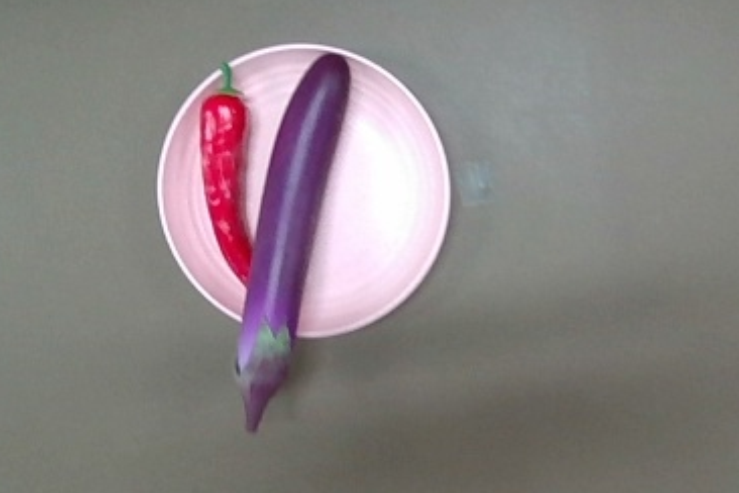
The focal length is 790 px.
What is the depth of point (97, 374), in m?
0.565
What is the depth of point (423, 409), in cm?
56.9
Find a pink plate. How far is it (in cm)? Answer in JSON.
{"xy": [384, 221], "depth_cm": 55.3}
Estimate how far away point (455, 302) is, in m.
0.563
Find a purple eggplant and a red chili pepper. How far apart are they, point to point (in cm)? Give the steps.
Purple eggplant: at (307, 138), depth ~ 51.7 cm
Red chili pepper: at (227, 120), depth ~ 52.5 cm
Offset in the image plane ~ 5.8 cm
Depth offset = 52.5 - 51.7 = 0.8 cm
Distance = sqrt(offset in the image plane**2 + depth offset**2) = sqrt(5.8**2 + 0.8**2) = 5.9 cm
